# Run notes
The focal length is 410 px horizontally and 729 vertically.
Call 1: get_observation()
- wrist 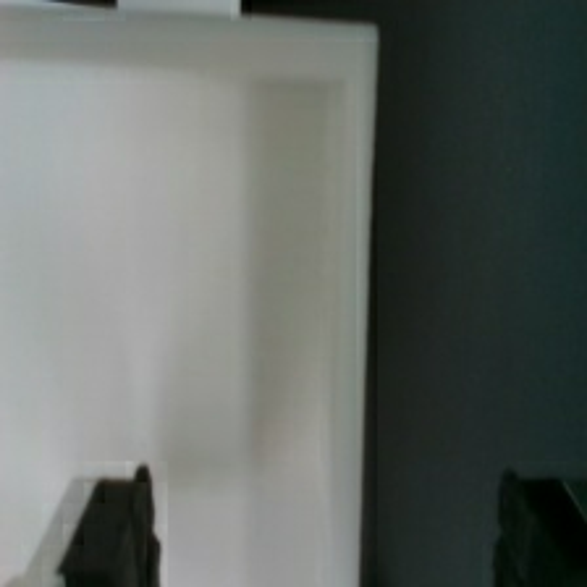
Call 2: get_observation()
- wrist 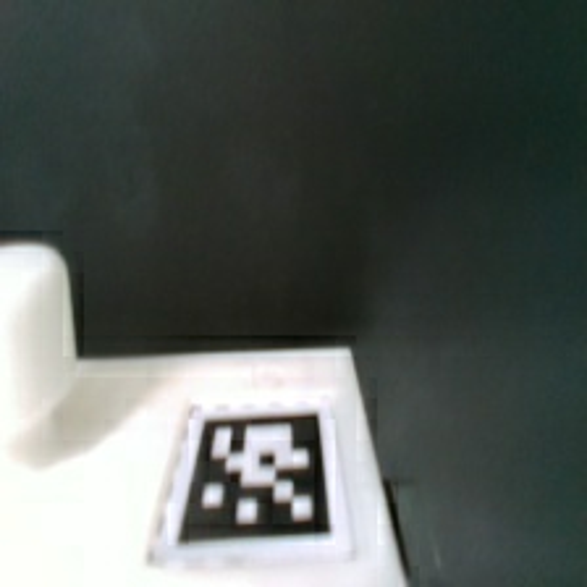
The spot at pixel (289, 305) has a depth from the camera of 10.4 cm.
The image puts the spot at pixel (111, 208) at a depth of 9.9 cm.
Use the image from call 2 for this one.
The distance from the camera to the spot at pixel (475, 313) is 10.6 cm.
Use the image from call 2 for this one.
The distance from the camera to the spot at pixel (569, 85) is 9.8 cm.
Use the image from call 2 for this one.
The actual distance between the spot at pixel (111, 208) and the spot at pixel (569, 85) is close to 11.0 cm.
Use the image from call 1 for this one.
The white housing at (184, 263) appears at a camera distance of 18.1 cm.
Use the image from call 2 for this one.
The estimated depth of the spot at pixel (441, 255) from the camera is 10.4 cm.
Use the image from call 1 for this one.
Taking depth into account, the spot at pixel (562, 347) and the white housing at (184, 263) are 17.9 cm apart.
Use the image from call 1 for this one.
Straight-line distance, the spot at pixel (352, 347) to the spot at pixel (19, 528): 16.3 cm.
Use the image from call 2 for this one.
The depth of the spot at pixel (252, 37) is 9.4 cm.
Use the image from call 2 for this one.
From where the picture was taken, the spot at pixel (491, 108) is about 9.8 cm away.
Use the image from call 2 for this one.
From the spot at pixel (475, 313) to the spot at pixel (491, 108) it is 2.9 cm.
